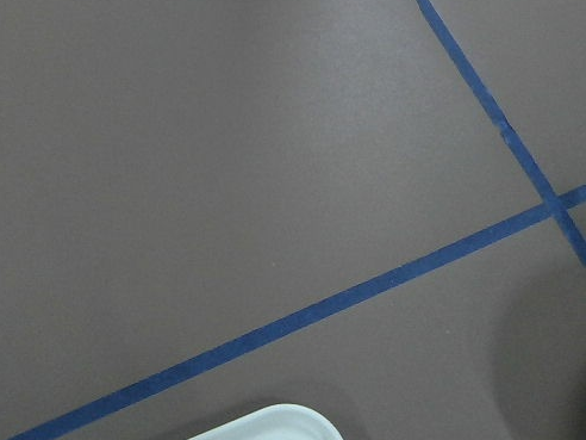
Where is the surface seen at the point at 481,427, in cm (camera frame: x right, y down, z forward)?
(10.3, 11.3, 30.1)

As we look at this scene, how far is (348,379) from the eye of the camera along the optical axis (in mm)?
309

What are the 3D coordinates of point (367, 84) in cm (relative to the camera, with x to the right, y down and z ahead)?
(5.0, -9.0, 36.7)

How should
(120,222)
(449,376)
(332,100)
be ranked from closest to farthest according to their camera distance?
(449,376)
(120,222)
(332,100)

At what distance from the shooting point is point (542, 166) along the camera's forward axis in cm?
34.8

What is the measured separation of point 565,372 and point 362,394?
0.377 ft

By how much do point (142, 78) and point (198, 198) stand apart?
9.5 cm

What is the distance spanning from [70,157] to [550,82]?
0.317m

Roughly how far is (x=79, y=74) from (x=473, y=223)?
0.895 ft

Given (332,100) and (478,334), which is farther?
(332,100)

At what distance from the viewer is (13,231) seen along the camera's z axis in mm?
335

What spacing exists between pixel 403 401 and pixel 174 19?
28.8 cm

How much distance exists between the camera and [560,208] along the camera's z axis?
0.339m

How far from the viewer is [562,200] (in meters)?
0.340

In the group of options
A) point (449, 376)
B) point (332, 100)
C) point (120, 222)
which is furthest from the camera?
point (332, 100)

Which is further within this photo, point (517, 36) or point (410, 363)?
point (517, 36)

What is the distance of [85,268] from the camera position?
328 mm

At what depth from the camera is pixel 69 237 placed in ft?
1.096

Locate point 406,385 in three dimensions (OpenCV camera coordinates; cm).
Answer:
(6.3, 9.2, 30.7)

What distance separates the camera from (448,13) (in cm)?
38.4

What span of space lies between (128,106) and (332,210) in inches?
5.90

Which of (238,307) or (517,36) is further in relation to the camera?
(517,36)

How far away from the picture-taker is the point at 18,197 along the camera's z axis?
342 millimetres
